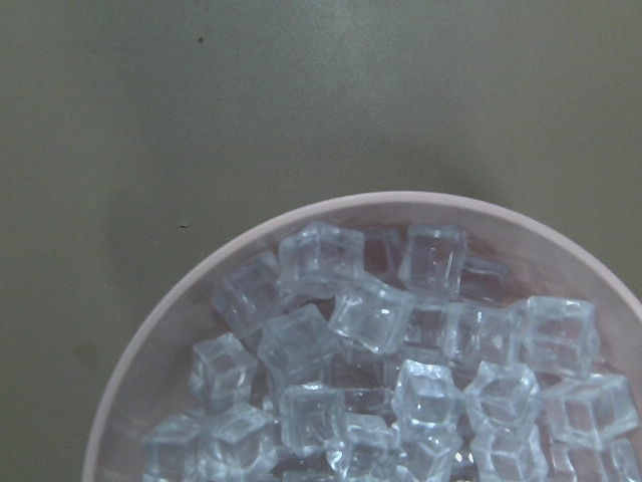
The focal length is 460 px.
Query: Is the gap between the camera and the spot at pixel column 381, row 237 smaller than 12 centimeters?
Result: no
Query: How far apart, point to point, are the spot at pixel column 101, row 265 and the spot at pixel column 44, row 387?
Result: 6.9 centimeters
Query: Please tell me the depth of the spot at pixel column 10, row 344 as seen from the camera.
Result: 23.8 centimeters
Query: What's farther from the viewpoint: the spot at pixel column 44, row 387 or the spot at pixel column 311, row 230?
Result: the spot at pixel column 44, row 387
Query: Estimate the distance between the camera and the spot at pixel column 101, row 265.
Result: 23.9 centimeters
